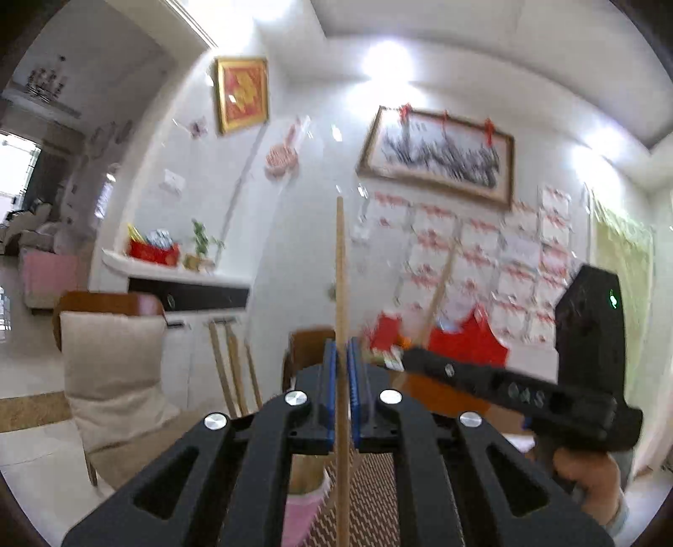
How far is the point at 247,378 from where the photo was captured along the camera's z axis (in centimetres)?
155.9

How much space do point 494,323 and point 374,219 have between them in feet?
3.004

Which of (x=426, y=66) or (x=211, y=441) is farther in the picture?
(x=426, y=66)

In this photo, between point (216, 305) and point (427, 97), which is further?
point (427, 97)

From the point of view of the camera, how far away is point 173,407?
69.0 centimetres

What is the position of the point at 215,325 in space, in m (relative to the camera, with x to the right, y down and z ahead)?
(-0.664, 0.239, 1.281)

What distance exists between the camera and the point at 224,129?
1276 millimetres

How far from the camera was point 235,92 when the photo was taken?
121.3 cm

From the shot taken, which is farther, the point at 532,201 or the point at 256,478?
the point at 532,201

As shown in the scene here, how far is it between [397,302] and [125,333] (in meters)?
1.254

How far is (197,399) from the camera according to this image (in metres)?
1.203

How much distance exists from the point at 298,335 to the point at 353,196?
94.2cm

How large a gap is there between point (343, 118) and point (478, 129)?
94.3 centimetres

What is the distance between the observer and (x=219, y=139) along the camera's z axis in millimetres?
1291

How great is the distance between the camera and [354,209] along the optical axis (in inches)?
58.29

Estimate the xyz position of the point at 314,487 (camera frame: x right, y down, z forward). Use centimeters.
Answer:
(-2.2, 19.0, 18.4)

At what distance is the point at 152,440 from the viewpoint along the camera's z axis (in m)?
0.504
